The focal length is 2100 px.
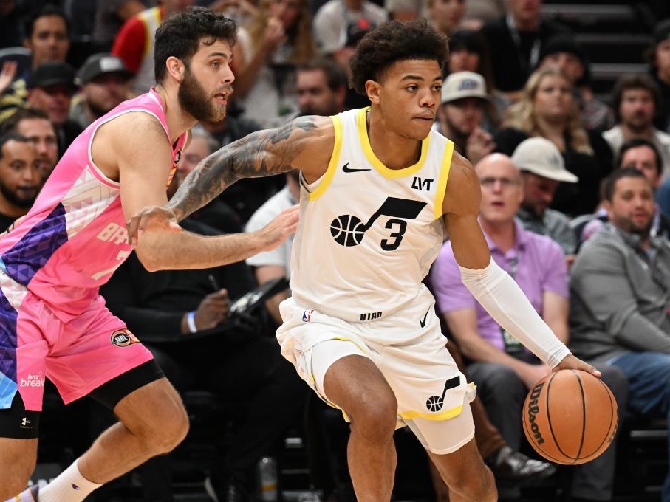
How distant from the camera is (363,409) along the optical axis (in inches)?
326

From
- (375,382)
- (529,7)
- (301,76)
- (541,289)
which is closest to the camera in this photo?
(375,382)

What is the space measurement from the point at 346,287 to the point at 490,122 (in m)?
8.84

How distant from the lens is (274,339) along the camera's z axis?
43.7 feet

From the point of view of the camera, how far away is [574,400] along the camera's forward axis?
9160 millimetres

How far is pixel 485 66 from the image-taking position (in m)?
18.6

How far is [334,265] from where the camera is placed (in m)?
9.08

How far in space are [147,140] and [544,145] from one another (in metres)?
7.41

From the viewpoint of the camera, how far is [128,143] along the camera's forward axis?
27.8ft

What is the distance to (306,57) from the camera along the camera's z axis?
18875 mm

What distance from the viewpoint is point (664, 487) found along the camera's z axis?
12.6 metres

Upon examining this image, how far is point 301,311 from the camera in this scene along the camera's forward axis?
30.1 ft

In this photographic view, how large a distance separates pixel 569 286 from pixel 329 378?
591 cm

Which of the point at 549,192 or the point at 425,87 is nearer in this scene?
the point at 425,87

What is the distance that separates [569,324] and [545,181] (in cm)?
163

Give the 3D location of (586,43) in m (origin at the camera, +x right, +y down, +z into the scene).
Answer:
(2.78, -2.29, 23.21)

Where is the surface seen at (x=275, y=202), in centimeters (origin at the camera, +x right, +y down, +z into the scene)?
(-40, -33, 1409)

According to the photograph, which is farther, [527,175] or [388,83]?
[527,175]

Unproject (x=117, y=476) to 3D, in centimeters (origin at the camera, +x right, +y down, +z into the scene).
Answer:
(-102, 106, 982)

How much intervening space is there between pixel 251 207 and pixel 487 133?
1.99m

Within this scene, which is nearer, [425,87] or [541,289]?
[425,87]

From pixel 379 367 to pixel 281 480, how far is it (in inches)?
167

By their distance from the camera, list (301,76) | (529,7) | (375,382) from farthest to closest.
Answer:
1. (529,7)
2. (301,76)
3. (375,382)
